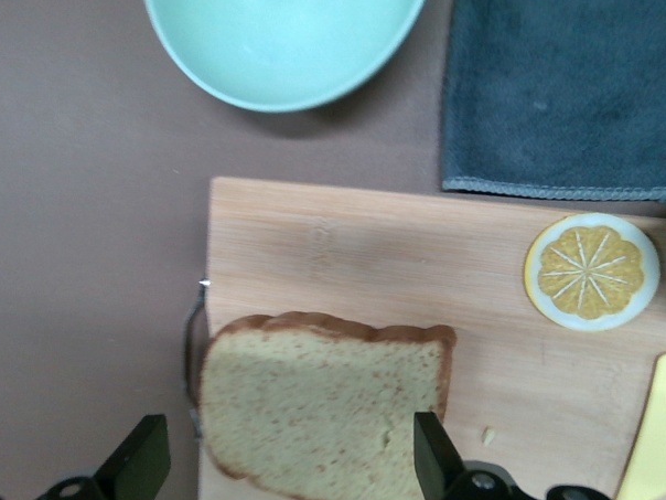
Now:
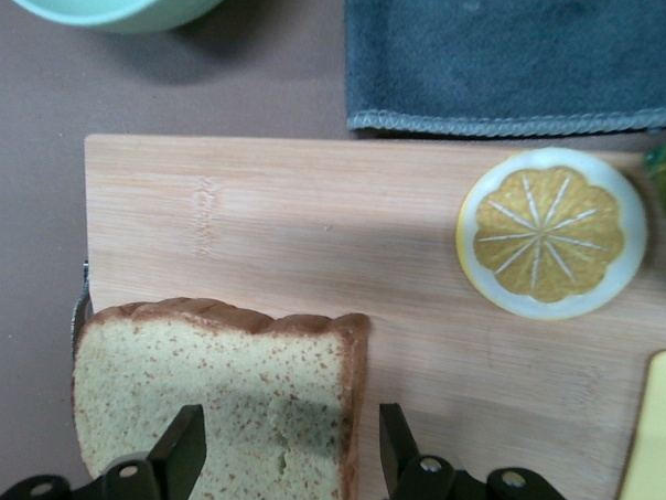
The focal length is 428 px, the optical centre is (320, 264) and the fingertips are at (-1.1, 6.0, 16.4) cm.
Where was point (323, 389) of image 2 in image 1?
[424, 382]
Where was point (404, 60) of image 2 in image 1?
[487, 139]
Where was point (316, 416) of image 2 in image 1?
[417, 402]
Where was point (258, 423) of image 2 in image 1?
[368, 409]
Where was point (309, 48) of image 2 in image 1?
[407, 120]
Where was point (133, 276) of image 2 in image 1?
[250, 293]
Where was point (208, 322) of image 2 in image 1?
[331, 333]
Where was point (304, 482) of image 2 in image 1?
[403, 453]
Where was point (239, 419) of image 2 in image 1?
[353, 407]
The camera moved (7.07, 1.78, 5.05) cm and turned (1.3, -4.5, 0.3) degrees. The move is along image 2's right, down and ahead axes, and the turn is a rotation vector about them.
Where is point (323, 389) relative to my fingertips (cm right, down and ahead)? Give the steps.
Match in image 1: (424, 382)
Lens distortion: small
Without the rotation = (424, 382) rotated by (-1.3, 4.5, -0.3) degrees = (462, 395)
Parallax in x = 462 - 323 = 139 px
Pixels from centre = 462 - 320 = 142 px
Depth = (focal length · move right - pixels from centre · move ahead) / parallax = (428 · 7.07 - 142 · 5.05) / 139 = (3025.96 - 717.1) / 139 = 2308.86 / 139 = 16.6 cm
Right of the camera = (x - centre x) · depth / focal length = (323 - 320) · 16.6 / 428 = 0.1 cm
Down from the camera = (y - centre y) · depth / focal length = (389 - 264) · 16.6 / 428 = 4.8 cm
Offset = (right, down, depth) - fingertips = (0.1, 4.8, 16.6) - (-1.1, 6.0, 16.4) = (1.2, -1.2, 0.2) cm
Is that point where the fingertips would close? maybe
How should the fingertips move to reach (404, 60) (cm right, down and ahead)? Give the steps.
Match in image 1: (487, 139)
Lens distortion: small
Without the rotation = (487, 139) rotated by (-1.3, 4.5, -0.3) degrees = (525, 144)
Parallax in x = 525 - 404 = 121 px
Pixels from centre = 525 - 320 = 205 px
Depth = (focal length · move right - pixels from centre · move ahead) / parallax = (428 · 7.07 - 205 · 5.05) / 121 = (3025.96 - 1035.25) / 121 = 1990.71 / 121 = 16.5 cm
Right of the camera = (x - centre x) · depth / focal length = (404 - 320) · 16.5 / 428 = 3.2 cm
Down from the camera = (y - centre y) · depth / focal length = (60 - 264) · 16.5 / 428 = -7.9 cm
Offset = (right, down, depth) - fingertips = (3.2, -7.9, 16.5) - (-1.1, 6.0, 16.4) = (4.3, -13.9, 0.1) cm
Is that point where the fingertips would close? no
